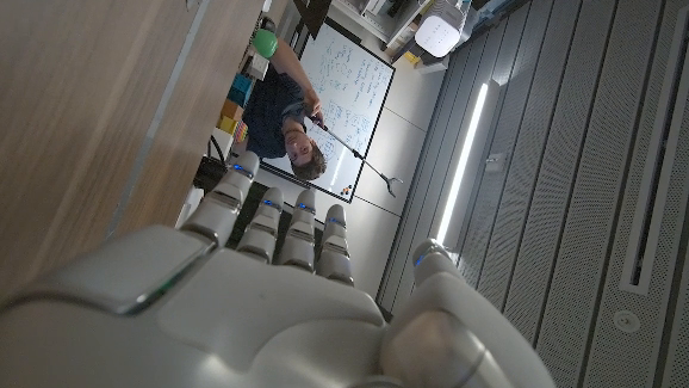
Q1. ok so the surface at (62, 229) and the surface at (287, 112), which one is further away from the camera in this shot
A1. surface at (287, 112)

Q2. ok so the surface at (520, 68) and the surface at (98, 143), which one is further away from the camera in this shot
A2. surface at (520, 68)

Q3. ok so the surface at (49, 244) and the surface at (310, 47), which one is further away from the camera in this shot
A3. surface at (310, 47)

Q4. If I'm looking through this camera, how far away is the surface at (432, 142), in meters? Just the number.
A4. 2.65

